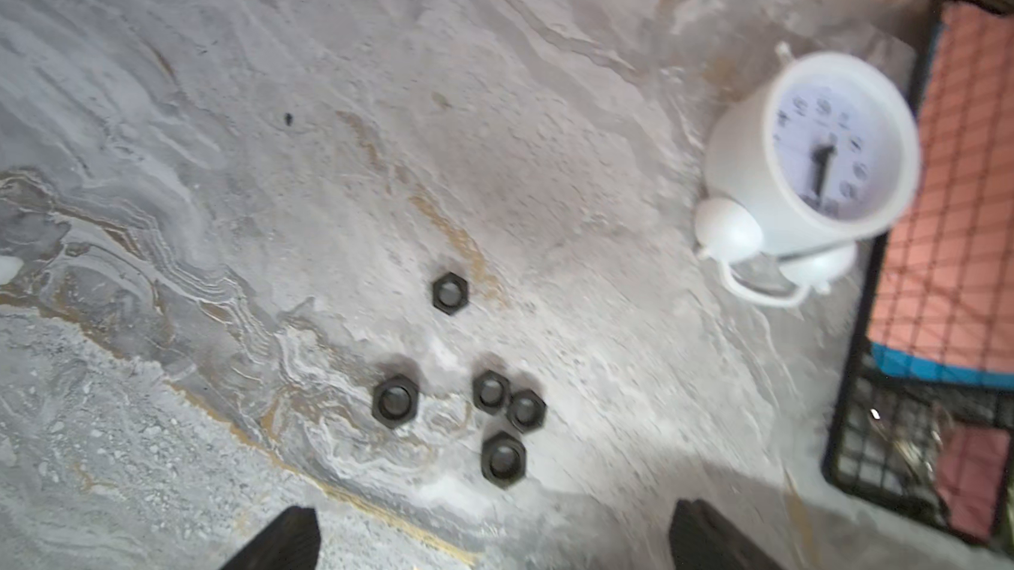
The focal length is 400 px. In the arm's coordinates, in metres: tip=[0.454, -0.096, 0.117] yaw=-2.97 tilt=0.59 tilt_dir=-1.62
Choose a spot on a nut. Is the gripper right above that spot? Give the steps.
Nut: at (503, 451)
Spot straight below the gripper: (464, 421)
Error right in the image ~ 0.018 m
Error up in the image ~ -0.013 m
Image right, in the arm's axes = (cos(yaw), sin(yaw)) = (cos(-2.97), sin(-2.97)) = (-0.985, -0.171)
Image up, in the arm's axes = (-sin(yaw), cos(yaw)) = (0.171, -0.985)
Move = error right * image right + error up * image up = 0.018 * (-0.985, -0.171) + (-0.013) * (0.171, -0.985) = (-0.020, 0.010) m
Target = tip + move = (0.454, -0.096) + (-0.020, 0.010) = (0.434, -0.086) m
Length of the move = sqrt((-0.020)**2 + 0.010**2) = 0.022 m
Lined up (within 0.02 m)? 0.022 >= 0.02, so no
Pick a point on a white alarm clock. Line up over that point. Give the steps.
White alarm clock: at (811, 151)
Spot straight below the gripper: (464, 421)
Error right in the image ~ 0.170 m
Error up in the image ~ 0.124 m
Image right, in the arm's axes = (cos(yaw), sin(yaw)) = (cos(-2.97), sin(-2.97)) = (-0.985, -0.171)
Image up, in the arm's axes = (-sin(yaw), cos(yaw)) = (0.171, -0.985)
Move = error right * image right + error up * image up = 0.170 * (-0.985, -0.171) + 0.124 * (0.171, -0.985) = (-0.146, -0.151) m
Target = tip + move = (0.454, -0.096) + (-0.146, -0.151) = (0.308, -0.247) m
Length of the move = sqrt((-0.146)**2 + (-0.151)**2) = 0.210 m
Lined up to begin with (within 0.02 m)? 0.210 >= 0.02, so no
